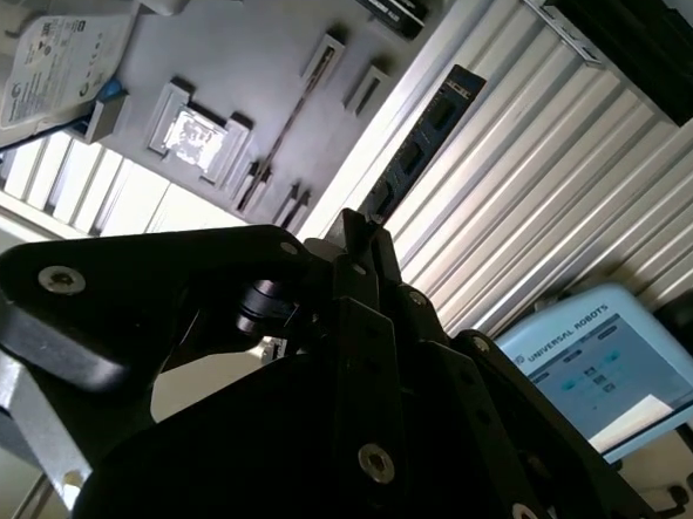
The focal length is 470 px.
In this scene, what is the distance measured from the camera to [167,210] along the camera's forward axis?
382 millimetres

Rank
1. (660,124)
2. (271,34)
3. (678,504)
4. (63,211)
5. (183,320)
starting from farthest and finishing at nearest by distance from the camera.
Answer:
(678,504) → (63,211) → (660,124) → (271,34) → (183,320)

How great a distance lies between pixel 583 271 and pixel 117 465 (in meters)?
0.434

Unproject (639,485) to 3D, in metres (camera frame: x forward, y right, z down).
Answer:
(1.768, 1.116, 0.862)

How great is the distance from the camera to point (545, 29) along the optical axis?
1.049ft

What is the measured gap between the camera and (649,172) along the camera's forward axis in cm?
37.2

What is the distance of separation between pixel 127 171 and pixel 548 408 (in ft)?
1.170

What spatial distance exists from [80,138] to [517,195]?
0.329m

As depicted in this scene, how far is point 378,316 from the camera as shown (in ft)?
0.320

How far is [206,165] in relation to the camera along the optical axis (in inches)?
13.63

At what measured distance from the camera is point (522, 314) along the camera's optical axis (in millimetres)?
438

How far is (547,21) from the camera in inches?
12.29

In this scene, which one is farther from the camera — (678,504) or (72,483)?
(678,504)

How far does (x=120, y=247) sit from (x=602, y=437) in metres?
0.531

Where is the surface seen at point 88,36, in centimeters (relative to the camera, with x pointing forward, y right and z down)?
(25.7, -14.6, -12.6)

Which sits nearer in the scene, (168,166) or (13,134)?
(13,134)

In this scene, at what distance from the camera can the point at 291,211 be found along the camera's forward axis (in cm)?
35.9

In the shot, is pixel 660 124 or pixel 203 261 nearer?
pixel 203 261

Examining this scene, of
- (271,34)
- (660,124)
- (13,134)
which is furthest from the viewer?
(660,124)

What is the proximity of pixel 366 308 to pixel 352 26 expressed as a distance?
272mm

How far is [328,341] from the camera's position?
3.53 inches

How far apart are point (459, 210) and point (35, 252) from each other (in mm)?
346

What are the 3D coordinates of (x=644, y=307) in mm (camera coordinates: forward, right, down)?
(397, 254, 41)
